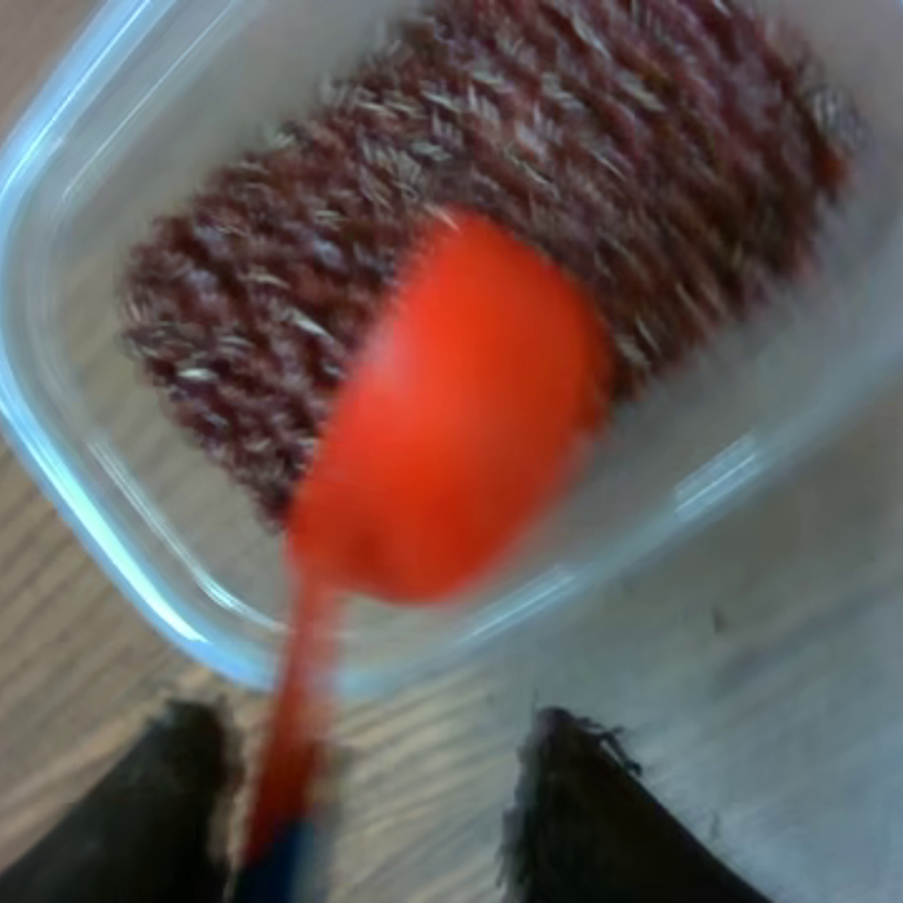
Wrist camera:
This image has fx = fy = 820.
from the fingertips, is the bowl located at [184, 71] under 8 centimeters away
no
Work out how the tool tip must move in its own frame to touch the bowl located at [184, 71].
left 5.3 centimeters; up 7.3 centimeters; forward 15.5 centimeters
